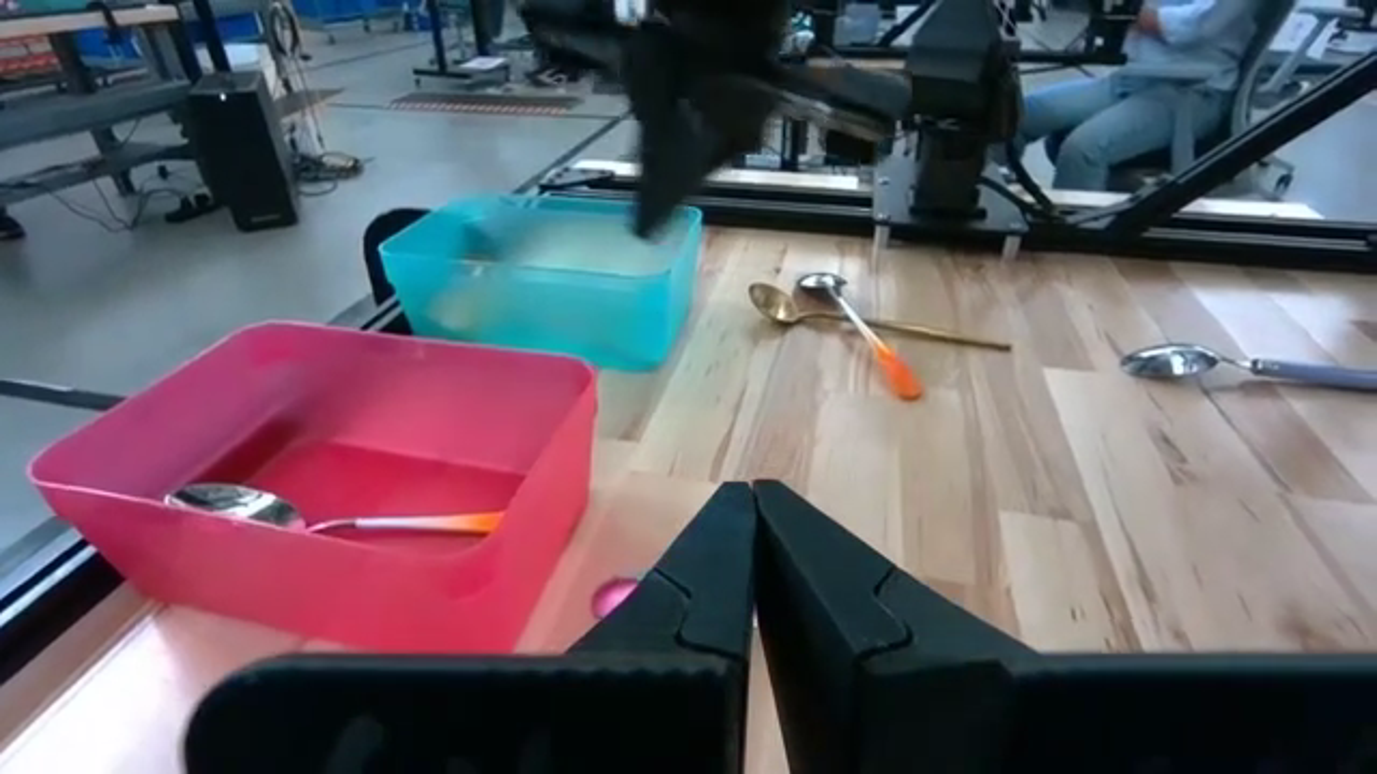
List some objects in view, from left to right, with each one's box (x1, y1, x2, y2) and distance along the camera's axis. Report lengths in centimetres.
- pink plastic bin: [30, 322, 596, 654], 35.9 cm
- spoon with gray handle: [164, 482, 501, 535], 29.2 cm
- black computer tower: [187, 71, 299, 232], 288.1 cm
- spoon with orange handle: [306, 512, 503, 535], 31.3 cm
- teal plastic bin: [381, 196, 704, 372], 40.6 cm
- gold spoon: [749, 282, 1011, 350], 49.2 cm
- spoon with orange handle: [798, 273, 923, 400], 41.5 cm
- spoon with gray handle: [1121, 344, 1377, 391], 42.7 cm

